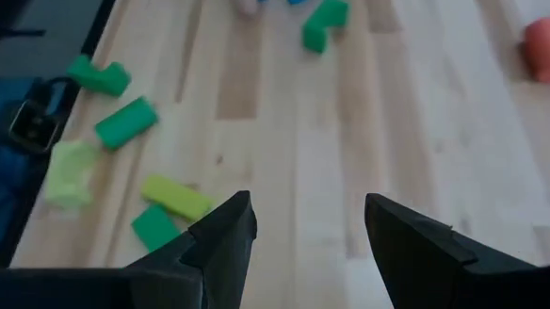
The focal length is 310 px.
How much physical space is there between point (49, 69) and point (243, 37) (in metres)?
1.75

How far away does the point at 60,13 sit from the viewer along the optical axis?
73.17 inches

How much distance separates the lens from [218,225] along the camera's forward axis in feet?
0.26

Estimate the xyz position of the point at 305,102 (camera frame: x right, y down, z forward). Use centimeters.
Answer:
(3.4, -5.7, 33.4)

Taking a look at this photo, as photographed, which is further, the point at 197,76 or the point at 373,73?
the point at 197,76

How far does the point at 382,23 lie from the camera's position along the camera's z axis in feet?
1.21

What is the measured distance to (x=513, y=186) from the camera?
0.868 ft

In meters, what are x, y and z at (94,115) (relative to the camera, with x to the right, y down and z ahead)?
(-0.215, -0.047, 0.366)

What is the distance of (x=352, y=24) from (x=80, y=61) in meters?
0.33

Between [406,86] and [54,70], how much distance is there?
1.90m

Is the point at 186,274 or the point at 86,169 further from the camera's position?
the point at 86,169

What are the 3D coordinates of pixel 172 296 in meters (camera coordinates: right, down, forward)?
(-0.017, 0.023, 0.050)

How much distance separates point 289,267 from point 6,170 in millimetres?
336

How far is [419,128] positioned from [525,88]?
0.12 m

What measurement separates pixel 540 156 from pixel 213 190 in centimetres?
30.7

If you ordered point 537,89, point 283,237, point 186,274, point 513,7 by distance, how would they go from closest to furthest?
point 186,274, point 283,237, point 537,89, point 513,7

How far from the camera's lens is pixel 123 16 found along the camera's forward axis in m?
0.44

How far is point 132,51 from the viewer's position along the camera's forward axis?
0.41 meters

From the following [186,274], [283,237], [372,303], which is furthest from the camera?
[283,237]

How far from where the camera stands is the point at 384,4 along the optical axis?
0.38 metres

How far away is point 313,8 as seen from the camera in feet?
1.30

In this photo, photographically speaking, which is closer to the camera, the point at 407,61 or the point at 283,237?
the point at 283,237

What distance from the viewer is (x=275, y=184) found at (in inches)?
11.68
